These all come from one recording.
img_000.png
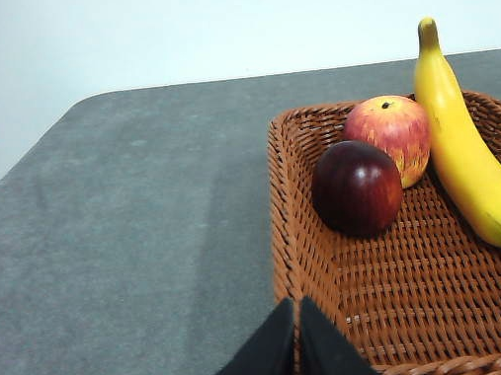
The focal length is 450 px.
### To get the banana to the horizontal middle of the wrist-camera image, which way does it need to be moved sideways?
Left.

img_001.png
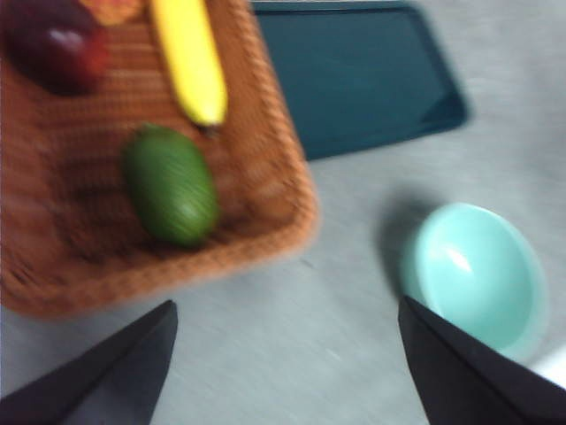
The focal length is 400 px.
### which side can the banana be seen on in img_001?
Left.

